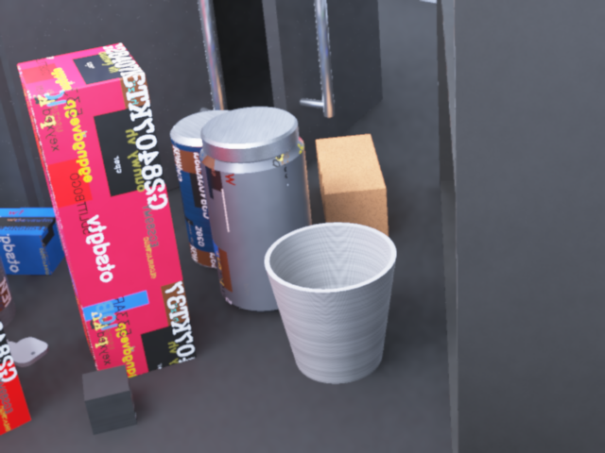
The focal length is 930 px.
* **farther from lens, the box at pixel (x=111, y=206) or pixel (x=313, y=214):** Pixel (x=313, y=214)
* **nearer the camera, the jar at pixel (x=252, y=196) or pixel (x=588, y=304):** Pixel (x=588, y=304)
* **direct distance the cup at pixel (x=334, y=318)–the jar at pixel (x=252, y=196):** 0.12 meters
* **the cup at pixel (x=334, y=318) depth:** 0.60 meters
* **which nearer pixel (x=14, y=388) or pixel (x=193, y=112):** Pixel (x=14, y=388)
* **estimated 3D distance, pixel (x=178, y=360) to the box at pixel (x=111, y=206):** 0.14 meters
